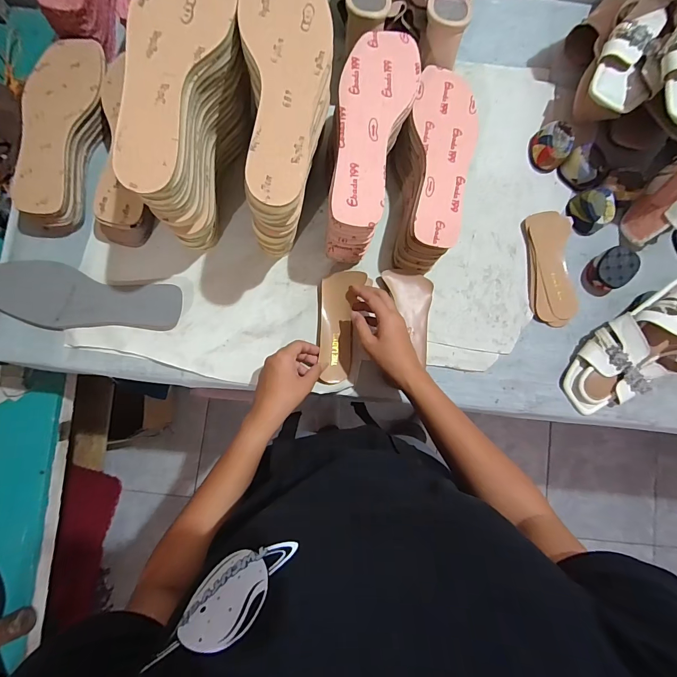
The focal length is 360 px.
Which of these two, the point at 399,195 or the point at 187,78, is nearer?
the point at 187,78

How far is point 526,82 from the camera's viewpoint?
55.6 centimetres

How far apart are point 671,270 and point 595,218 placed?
0.17 m

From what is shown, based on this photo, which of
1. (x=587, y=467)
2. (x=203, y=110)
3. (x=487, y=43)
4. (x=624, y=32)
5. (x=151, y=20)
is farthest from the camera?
(x=587, y=467)

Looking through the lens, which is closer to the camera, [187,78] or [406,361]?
[187,78]

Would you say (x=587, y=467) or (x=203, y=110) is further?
(x=587, y=467)

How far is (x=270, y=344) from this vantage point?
50.4 cm

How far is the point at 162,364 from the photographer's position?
19.12 inches

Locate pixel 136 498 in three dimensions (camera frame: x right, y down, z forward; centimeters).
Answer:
(-63.1, 50.1, 111.3)

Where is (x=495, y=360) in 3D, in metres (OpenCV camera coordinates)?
(0.230, 0.032, 0.523)

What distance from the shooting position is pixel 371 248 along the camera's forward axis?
1.740 feet

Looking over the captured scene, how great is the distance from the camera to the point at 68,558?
81.8 centimetres

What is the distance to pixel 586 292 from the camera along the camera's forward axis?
55.7 centimetres

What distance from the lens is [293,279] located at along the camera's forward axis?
0.52 m

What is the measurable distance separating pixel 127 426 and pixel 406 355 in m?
0.95

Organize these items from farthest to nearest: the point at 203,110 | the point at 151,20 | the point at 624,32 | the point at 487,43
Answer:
the point at 487,43 → the point at 624,32 → the point at 203,110 → the point at 151,20

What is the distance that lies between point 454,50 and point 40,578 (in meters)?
1.02

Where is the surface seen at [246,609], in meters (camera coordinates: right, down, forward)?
(-0.044, 0.129, 0.169)

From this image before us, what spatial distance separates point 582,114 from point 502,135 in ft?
0.41

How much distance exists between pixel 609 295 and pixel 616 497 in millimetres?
1078

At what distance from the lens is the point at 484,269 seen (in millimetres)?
539

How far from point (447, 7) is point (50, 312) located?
64.6cm

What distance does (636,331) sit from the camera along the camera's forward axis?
48.6 cm
